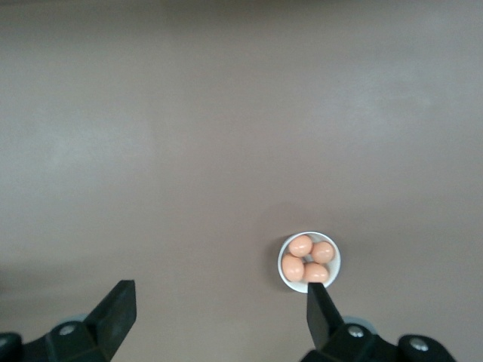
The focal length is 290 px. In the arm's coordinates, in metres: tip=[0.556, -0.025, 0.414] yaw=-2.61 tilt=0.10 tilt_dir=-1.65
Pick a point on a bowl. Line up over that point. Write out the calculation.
Bowl: pixel (300, 286)
Going straight down, the gripper lands at: (223, 206)
Offset right in the picture ≈ 0.144 m
Offset up in the picture ≈ -0.150 m
Picture right, in the arm's axes = (cos(yaw), sin(yaw)) = (cos(-2.61), sin(-2.61)) = (-0.862, -0.507)
Picture up, in the arm's axes = (-sin(yaw), cos(yaw)) = (0.507, -0.862)
Move = offset right * picture right + offset up * picture up = 0.144 * (-0.862, -0.507) + (-0.150) * (0.507, -0.862) = (-0.200, 0.056) m
New position = tip + move = (0.556, -0.025) + (-0.200, 0.056) = (0.356, 0.031) m
Length of the move = sqrt((-0.200)^2 + 0.056^2) = 0.208 m
Lined up before the move (within 0.02 m)? 0.208 >= 0.02, so no
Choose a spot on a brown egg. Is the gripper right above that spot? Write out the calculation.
Brown egg: pixel (292, 265)
Going straight down, the gripper lands at: (223, 206)
Offset right in the picture ≈ 0.127 m
Offset up in the picture ≈ -0.109 m
Picture right, in the arm's axes = (cos(yaw), sin(yaw)) = (cos(-2.61), sin(-2.61)) = (-0.862, -0.507)
Picture up, in the arm's axes = (-sin(yaw), cos(yaw)) = (0.507, -0.862)
Move = offset right * picture right + offset up * picture up = 0.127 * (-0.862, -0.507) + (-0.109) * (0.507, -0.862) = (-0.165, 0.030) m
New position = tip + move = (0.556, -0.025) + (-0.165, 0.030) = (0.391, 0.005) m
Length of the move = sqrt((-0.165)^2 + 0.030^2) = 0.168 m
Lined up (within 0.02 m)? 0.168 >= 0.02, so no
